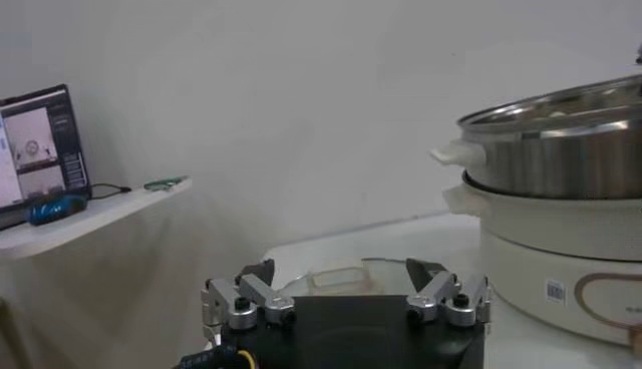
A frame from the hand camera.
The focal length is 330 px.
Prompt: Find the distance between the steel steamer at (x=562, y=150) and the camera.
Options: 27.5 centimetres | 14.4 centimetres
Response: 27.5 centimetres

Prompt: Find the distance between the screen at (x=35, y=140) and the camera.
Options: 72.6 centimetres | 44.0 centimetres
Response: 72.6 centimetres

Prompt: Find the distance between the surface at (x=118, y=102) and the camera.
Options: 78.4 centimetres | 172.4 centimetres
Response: 78.4 centimetres

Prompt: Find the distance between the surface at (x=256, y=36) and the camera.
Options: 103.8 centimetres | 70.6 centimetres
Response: 70.6 centimetres

